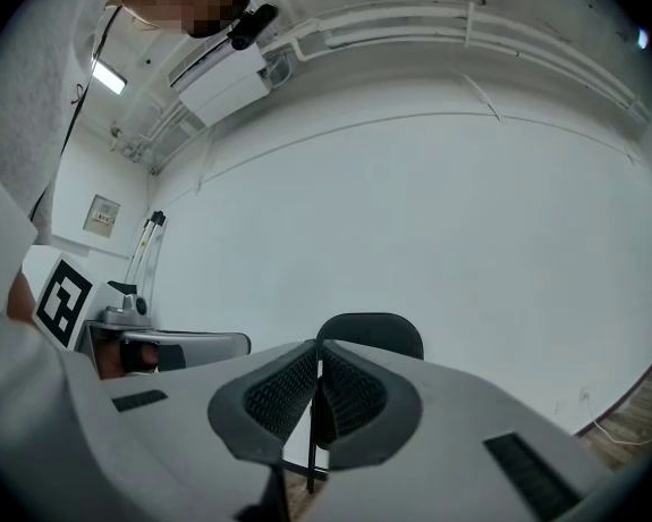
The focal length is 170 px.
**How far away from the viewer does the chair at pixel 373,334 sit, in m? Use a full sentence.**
From the look of it, the chair at pixel 373,334 is 0.626 m from the camera.

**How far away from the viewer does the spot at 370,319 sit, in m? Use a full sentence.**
From the look of it, the spot at 370,319 is 0.643 m from the camera.

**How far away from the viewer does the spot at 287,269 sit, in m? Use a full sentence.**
From the look of it, the spot at 287,269 is 0.808 m from the camera.

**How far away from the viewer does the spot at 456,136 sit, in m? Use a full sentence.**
From the look of it, the spot at 456,136 is 0.673 m from the camera.

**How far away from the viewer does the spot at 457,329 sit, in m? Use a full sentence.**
From the look of it, the spot at 457,329 is 0.543 m from the camera.

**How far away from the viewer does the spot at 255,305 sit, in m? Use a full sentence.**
From the look of it, the spot at 255,305 is 0.820 m from the camera.

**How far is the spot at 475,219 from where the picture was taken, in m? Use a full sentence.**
The distance from the camera to the spot at 475,219 is 0.590 m.

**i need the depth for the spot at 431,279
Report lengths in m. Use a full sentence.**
Relative to the camera, the spot at 431,279 sits at a depth of 0.612 m.

